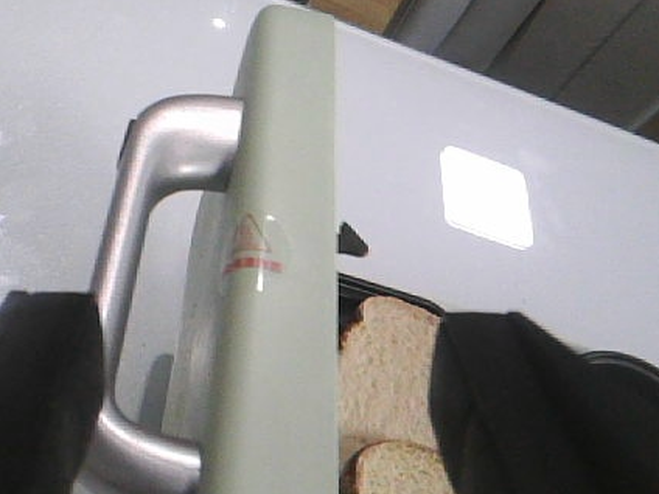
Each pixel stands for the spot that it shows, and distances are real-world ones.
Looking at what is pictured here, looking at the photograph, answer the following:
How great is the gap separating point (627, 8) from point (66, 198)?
100.4 centimetres

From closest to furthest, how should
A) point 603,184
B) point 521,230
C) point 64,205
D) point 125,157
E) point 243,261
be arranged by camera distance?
point 243,261, point 125,157, point 64,205, point 521,230, point 603,184

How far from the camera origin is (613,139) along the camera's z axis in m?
0.83

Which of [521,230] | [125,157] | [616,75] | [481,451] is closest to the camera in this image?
[481,451]

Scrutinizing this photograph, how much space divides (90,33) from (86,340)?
522 millimetres

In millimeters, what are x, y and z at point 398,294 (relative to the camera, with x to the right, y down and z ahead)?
(43, 30, 492)

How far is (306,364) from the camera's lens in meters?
0.21

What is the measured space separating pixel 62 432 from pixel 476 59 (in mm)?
1300

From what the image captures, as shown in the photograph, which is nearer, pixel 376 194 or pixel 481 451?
pixel 481 451

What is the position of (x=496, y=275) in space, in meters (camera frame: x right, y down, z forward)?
(0.134, 0.022, 0.632)

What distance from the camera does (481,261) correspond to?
0.63 meters

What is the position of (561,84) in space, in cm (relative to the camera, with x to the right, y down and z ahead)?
(38.6, -27.2, 128.7)

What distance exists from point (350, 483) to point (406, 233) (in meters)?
0.27

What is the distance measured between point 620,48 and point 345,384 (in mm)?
992

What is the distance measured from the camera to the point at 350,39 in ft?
2.35

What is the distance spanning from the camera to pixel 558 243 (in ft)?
2.27

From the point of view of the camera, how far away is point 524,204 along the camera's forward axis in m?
0.70

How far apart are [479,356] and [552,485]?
23 mm

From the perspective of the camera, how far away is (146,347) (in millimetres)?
457

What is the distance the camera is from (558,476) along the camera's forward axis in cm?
8.2

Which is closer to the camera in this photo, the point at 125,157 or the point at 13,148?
the point at 125,157

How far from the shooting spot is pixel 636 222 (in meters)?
0.77
